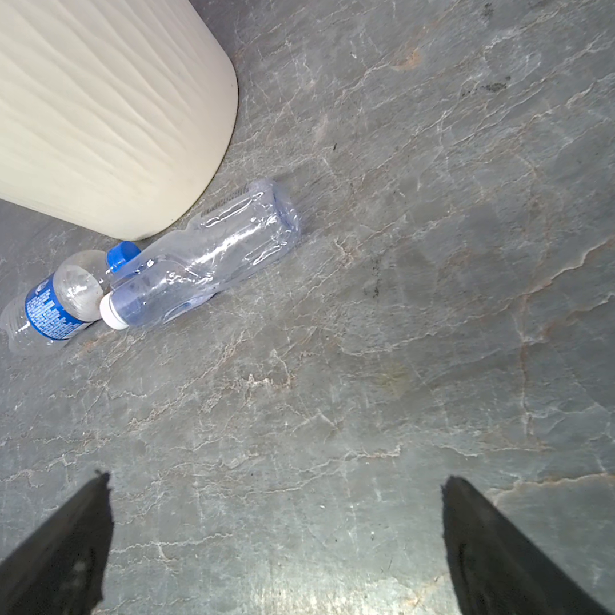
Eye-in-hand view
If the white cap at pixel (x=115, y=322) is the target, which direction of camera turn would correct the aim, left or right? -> left
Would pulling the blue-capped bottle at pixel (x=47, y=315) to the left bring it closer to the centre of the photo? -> no
